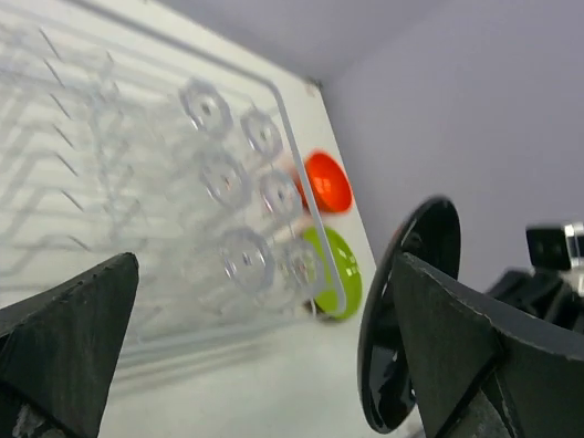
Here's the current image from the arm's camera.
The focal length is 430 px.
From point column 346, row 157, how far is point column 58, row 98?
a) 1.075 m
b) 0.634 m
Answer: b
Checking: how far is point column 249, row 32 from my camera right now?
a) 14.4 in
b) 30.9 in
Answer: b
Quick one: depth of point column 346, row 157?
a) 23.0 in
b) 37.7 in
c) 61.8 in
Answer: b
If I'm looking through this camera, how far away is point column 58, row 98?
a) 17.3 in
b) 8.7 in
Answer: a
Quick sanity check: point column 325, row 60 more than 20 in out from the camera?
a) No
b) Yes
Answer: b
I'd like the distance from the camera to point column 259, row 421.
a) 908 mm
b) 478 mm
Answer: b
